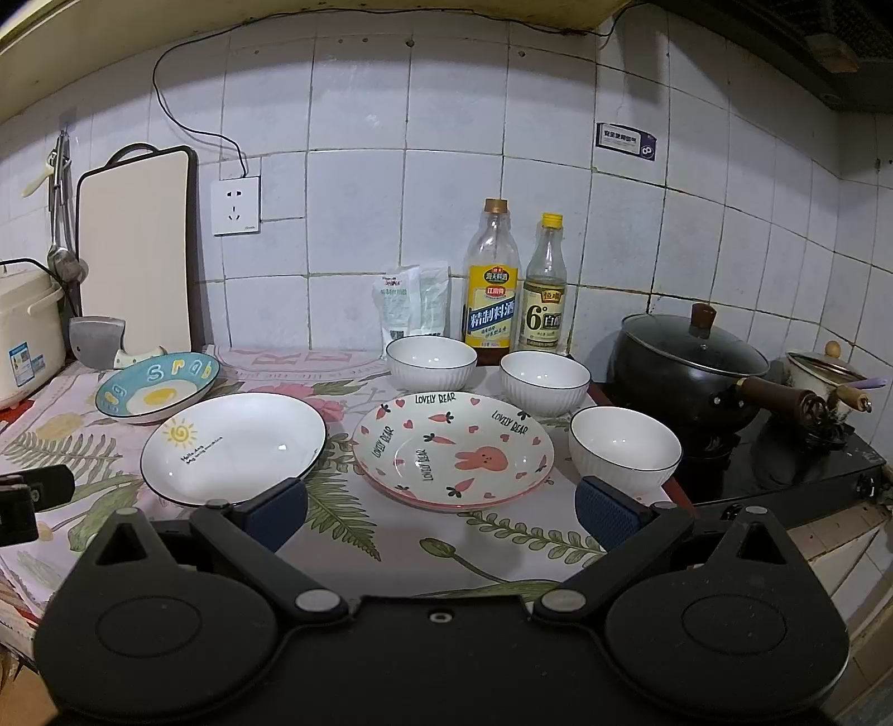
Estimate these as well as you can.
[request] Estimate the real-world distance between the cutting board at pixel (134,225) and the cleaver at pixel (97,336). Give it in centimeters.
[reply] 21.8
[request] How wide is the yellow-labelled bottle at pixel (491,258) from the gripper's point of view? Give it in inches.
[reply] 3.0
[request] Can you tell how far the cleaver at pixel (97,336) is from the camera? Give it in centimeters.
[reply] 57.3
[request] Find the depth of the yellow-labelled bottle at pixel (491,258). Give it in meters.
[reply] 0.599
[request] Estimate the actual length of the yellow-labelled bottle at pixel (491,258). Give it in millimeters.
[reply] 261
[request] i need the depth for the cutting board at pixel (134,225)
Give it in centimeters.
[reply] 53.2
